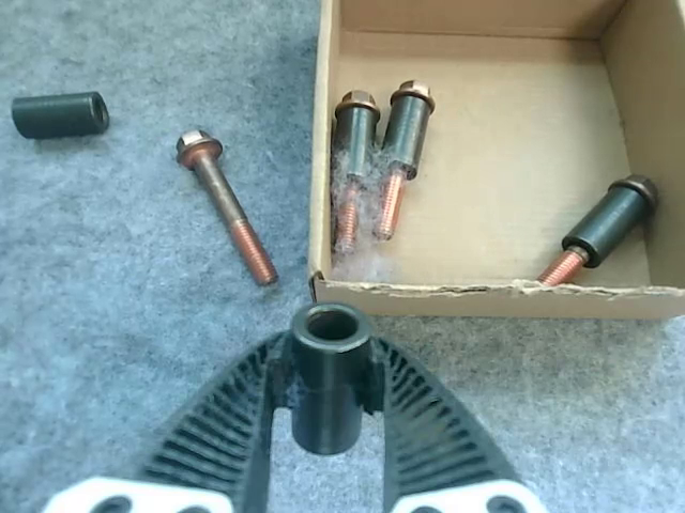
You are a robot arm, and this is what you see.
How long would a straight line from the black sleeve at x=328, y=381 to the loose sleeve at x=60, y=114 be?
0.182 m
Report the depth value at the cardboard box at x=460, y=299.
0.166 m
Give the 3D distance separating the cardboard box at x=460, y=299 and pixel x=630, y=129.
0.138 m
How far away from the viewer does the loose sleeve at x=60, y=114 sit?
0.211 m
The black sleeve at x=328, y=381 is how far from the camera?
0.111 m
